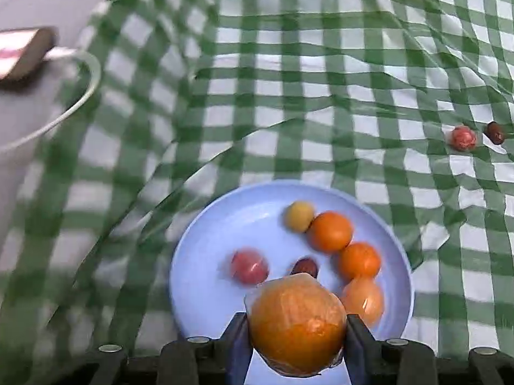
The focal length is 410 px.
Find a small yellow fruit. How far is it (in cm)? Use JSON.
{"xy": [298, 215], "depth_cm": 36.4}
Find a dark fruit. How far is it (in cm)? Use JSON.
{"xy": [495, 131], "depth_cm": 48.8}
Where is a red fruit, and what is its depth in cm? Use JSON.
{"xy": [463, 139], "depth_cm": 46.7}
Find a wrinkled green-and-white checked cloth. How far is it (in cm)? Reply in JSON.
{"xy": [475, 25], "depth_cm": 54.3}
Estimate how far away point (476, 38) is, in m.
0.539
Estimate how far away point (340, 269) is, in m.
0.346
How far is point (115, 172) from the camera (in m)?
0.307
